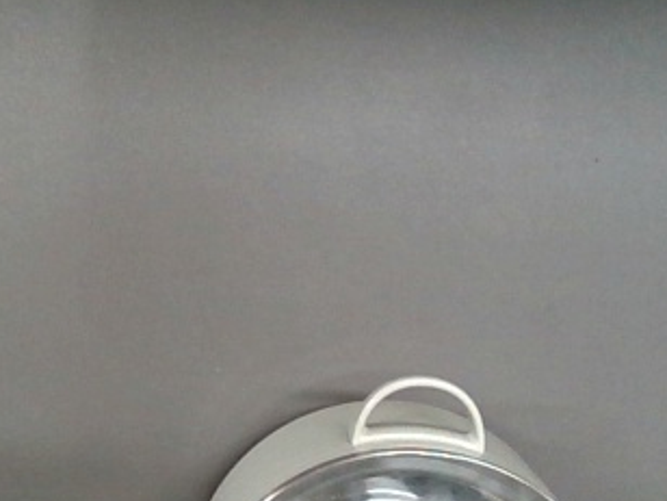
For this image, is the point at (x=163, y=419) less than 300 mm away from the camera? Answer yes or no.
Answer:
no
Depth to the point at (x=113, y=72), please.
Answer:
roughly 549 mm
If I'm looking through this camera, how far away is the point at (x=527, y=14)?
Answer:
roughly 579 mm
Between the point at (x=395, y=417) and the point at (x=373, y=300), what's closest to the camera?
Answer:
the point at (x=395, y=417)
